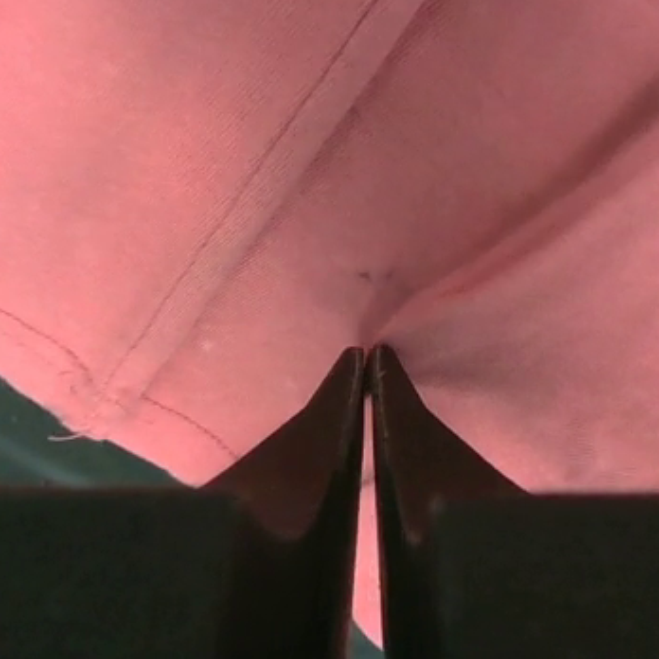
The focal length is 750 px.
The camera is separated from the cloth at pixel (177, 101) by 124 mm.
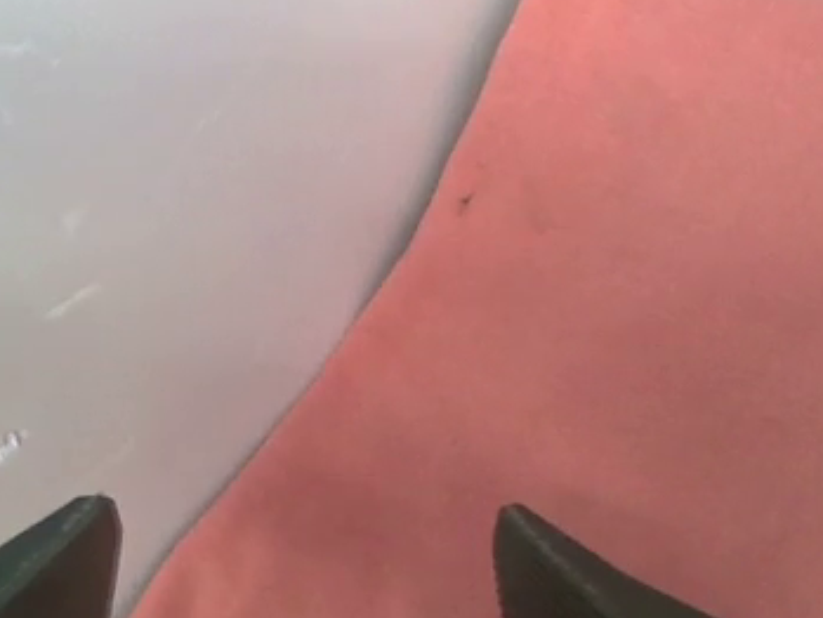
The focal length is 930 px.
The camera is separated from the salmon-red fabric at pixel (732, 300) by 159 mm.
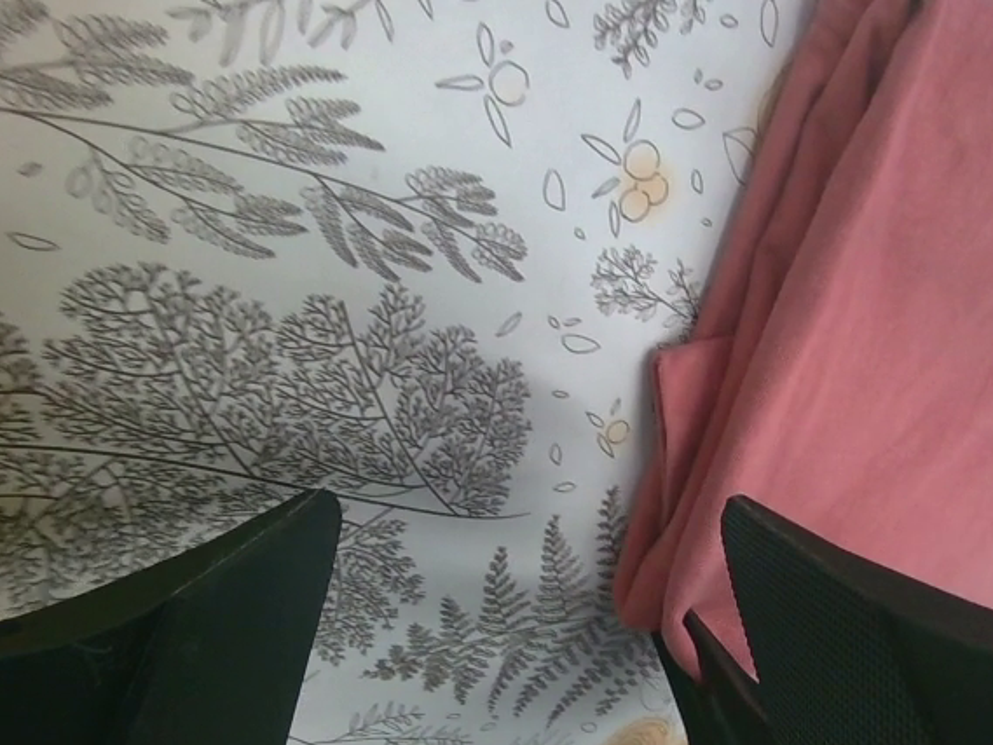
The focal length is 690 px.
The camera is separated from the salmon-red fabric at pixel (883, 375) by 195 mm.
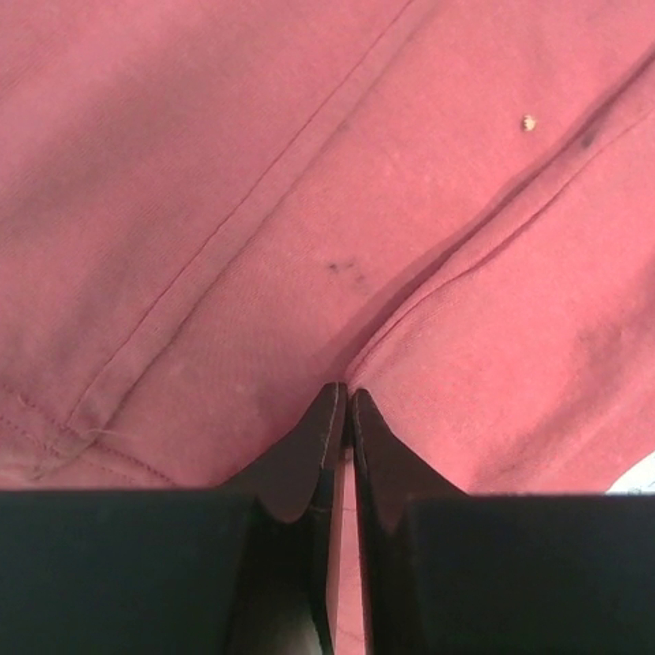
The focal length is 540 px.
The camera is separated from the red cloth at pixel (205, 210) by 130 mm.
